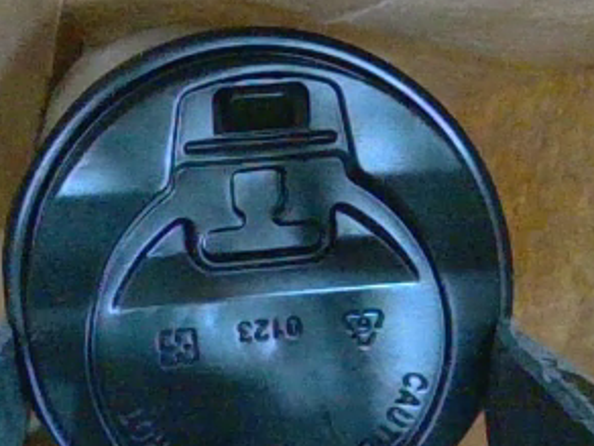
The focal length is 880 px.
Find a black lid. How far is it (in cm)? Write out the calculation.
Location: (261, 247)
Edges: (18, 342), (503, 226)
Apparent size = sqrt((503 - 18)^2 + (342 - 226)^2) = 499 px
Real size ≈ 7.2 cm
Depth = focal length * real size / apparent size = 880 * 7.2 / 499 = 12.7 cm
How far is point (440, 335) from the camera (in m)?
0.127
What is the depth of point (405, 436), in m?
0.128
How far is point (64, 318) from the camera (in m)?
0.125
